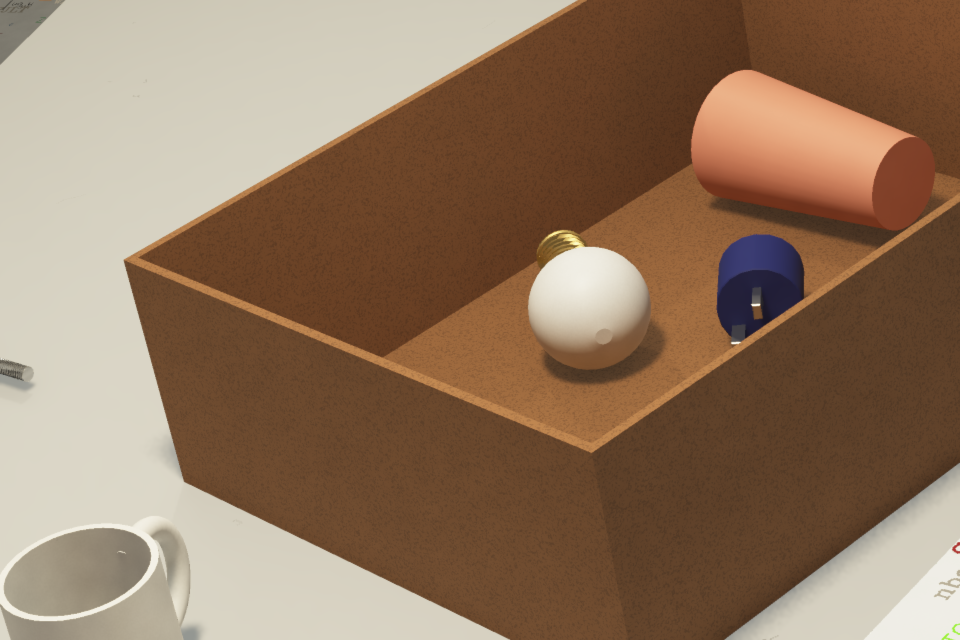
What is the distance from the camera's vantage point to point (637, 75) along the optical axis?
1.58 meters

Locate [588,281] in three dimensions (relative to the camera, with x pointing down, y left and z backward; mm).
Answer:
(-18, -50, -1435)

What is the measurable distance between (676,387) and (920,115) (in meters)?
0.40

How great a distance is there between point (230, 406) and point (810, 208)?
319mm

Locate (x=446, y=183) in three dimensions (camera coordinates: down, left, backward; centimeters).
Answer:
(-6.6, 1.6, -151.3)

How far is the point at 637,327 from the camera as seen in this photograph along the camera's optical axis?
4.738ft

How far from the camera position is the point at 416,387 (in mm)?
1260

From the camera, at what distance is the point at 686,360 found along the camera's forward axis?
4.791 ft

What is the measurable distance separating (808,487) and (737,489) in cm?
4.4

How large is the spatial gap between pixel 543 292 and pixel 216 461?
170 millimetres

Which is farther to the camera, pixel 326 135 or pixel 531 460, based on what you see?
pixel 326 135

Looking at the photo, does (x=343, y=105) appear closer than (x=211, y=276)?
No

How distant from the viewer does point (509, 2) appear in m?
1.86

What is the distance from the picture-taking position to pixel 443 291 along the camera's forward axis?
1530 mm

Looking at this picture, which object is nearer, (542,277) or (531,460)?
(531,460)

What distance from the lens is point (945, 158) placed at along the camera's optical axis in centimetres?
156.4

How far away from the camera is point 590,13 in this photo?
1.55 m
